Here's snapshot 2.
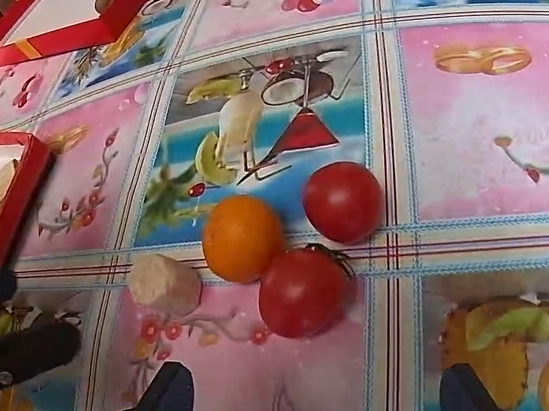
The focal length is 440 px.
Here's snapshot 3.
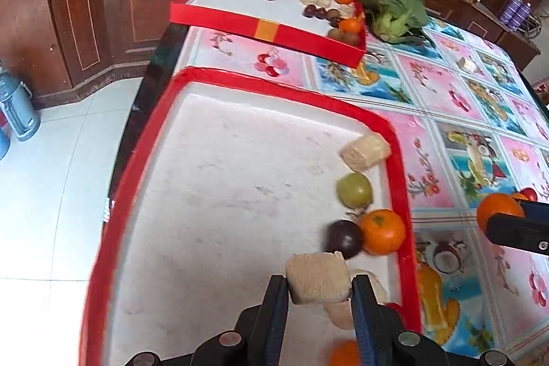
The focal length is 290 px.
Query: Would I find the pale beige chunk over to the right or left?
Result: right
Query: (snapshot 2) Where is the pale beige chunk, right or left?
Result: left
